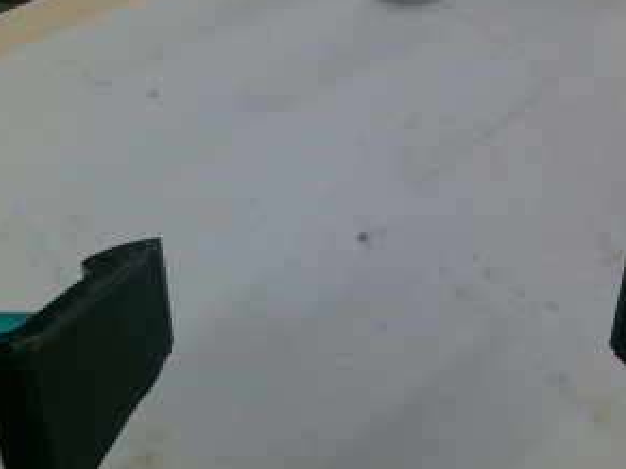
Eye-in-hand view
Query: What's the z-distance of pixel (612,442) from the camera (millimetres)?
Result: 169
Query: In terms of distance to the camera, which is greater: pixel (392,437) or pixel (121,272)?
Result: pixel (392,437)
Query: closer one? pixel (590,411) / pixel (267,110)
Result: pixel (590,411)
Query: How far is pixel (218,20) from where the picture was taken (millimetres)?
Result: 313
